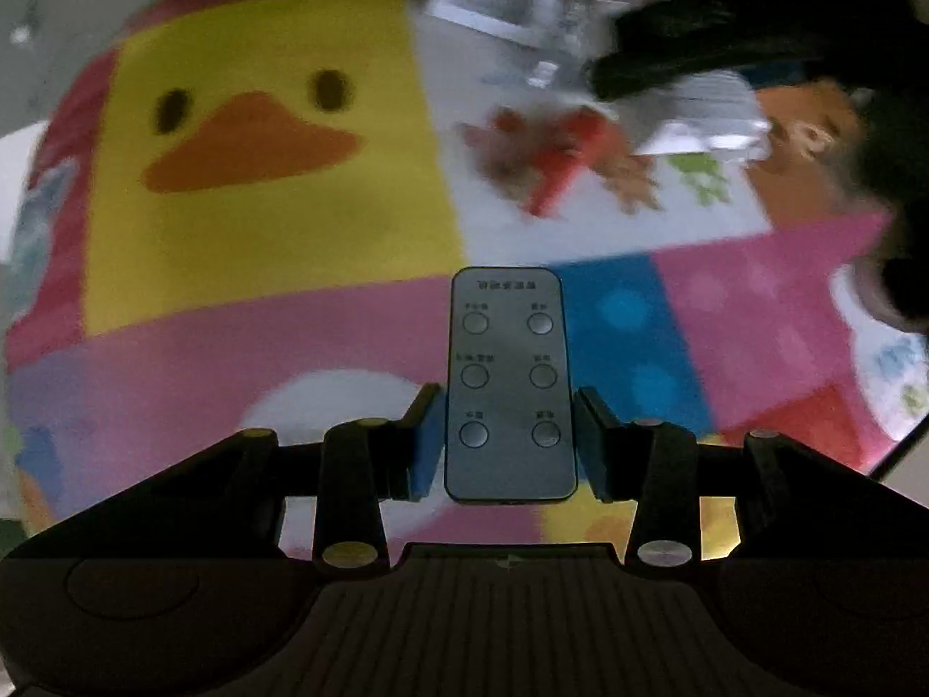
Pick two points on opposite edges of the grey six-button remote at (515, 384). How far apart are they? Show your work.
Actual size ≈ 3.0 cm
Edge pixels: (448, 384), (569, 384)
Size in pixels = 569 - 448 = 121 px
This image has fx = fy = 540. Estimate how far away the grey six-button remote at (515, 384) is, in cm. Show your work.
Distance from the camera = focal length × actual size / size in pixels = 540 × 3.0 / 121 = 13.4 cm
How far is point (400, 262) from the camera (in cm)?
23.2
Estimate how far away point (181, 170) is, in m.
0.221
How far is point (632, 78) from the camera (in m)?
0.141
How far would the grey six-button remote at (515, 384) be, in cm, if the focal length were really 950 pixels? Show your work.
Distance from the camera = focal length × actual size / size in pixels = 950 × 3.0 / 121 = 23.6 cm
